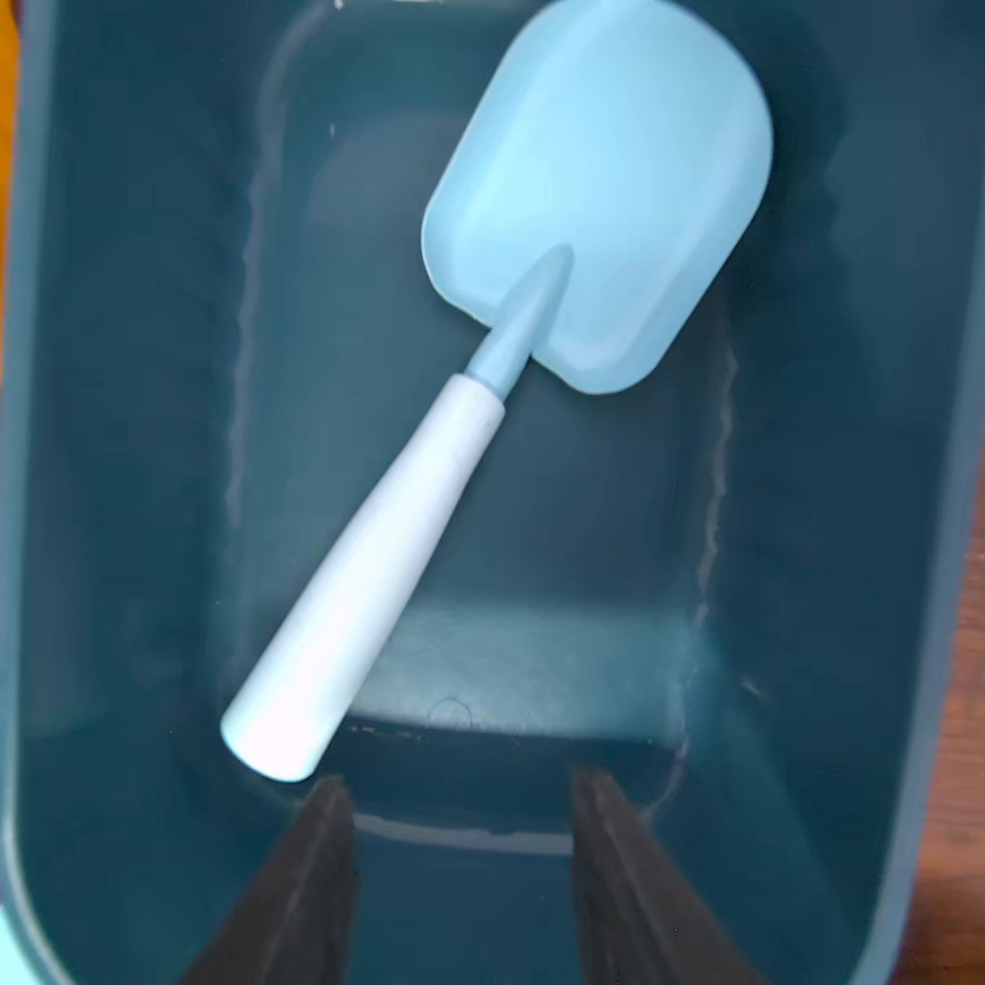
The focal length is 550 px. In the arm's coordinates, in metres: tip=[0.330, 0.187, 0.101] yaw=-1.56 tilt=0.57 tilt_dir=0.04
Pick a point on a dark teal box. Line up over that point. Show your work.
Dark teal box: at (107, 513)
Spot straight below the gripper: (444, 700)
Error right in the image ≈ -0.077 m
Error up in the image ≈ 0.049 m
Image right, in the arm's axes = (cos(yaw), sin(yaw)) = (cos(-1.56), sin(-1.56)) = (0.011, -1.000)
Image up, in the arm's axes = (-sin(yaw), cos(yaw)) = (1.000, 0.011)
Move = error right × image right + error up × image up = -0.077 × (0.011, -1.000) + 0.049 × (1.000, 0.011) = (0.048, 0.078) m
Goal = tip + move = (0.330, 0.187) + (0.048, 0.078) = (0.378, 0.265) m
Distance to move = √(0.048² + 0.078²) = 0.092 m
Lined up before moving (within 0.02 m)? 0.092 ≥ 0.02, so no
